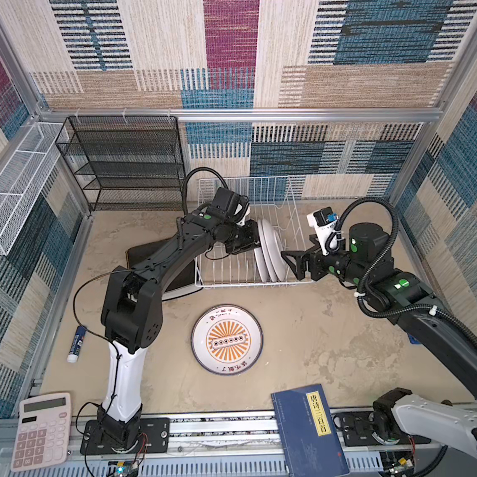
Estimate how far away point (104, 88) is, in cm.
90.6
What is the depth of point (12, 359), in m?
0.84
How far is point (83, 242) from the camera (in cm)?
115.7
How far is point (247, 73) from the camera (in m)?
0.88
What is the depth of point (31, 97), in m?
0.90
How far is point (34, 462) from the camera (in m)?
0.71
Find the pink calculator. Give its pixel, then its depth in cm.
(42, 432), 73.9 cm
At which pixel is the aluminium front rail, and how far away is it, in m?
(242, 444), 0.739 m
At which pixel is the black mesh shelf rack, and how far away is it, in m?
(109, 157), 1.097 m
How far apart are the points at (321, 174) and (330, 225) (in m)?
0.60
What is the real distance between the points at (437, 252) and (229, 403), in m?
0.79
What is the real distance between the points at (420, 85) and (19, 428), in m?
1.38
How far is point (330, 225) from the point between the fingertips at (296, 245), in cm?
13.5
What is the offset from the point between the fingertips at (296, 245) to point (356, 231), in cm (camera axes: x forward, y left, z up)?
-18.1, -7.0, 3.1
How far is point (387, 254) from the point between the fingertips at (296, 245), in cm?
23.2
